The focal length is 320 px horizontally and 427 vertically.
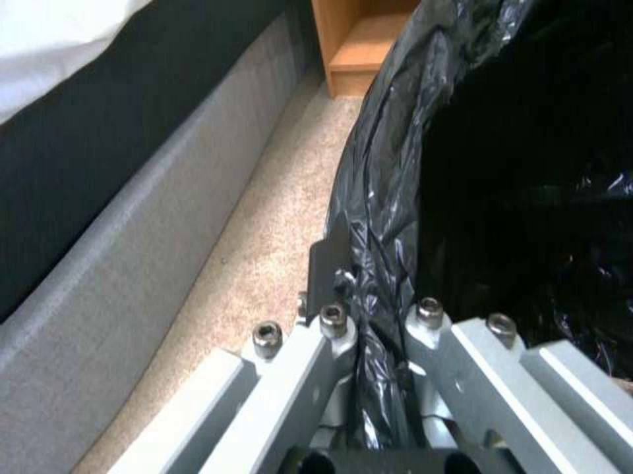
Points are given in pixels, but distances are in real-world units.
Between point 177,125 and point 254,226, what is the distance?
0.676ft

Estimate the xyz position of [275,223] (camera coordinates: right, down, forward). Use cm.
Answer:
(-8.4, -2.4, 64.6)

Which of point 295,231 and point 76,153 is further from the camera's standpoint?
point 295,231

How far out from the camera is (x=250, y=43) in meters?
0.646

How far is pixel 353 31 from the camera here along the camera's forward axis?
0.854 metres

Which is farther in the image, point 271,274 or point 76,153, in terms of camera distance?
point 271,274

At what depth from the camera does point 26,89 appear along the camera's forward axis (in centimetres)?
34.7

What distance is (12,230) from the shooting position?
1.202ft

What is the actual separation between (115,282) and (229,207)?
0.877 ft

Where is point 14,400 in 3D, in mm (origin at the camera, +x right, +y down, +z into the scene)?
(-363, 145, 378)

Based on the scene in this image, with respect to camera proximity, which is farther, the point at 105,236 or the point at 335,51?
the point at 335,51

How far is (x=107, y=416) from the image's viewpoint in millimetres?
487

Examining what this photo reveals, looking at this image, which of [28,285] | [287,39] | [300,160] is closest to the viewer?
[28,285]

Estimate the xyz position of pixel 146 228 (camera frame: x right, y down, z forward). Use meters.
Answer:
(-0.263, -0.013, 0.489)

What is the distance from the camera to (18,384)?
1.239ft

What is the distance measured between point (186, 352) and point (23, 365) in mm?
207

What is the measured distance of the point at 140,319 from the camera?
508 mm

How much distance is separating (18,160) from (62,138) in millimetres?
47

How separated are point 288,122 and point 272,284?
1.318ft

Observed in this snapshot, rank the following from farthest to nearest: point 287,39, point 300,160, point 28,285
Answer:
point 287,39 → point 300,160 → point 28,285

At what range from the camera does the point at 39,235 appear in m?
0.390

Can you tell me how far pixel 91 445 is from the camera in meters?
0.479

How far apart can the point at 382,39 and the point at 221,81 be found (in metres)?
0.416
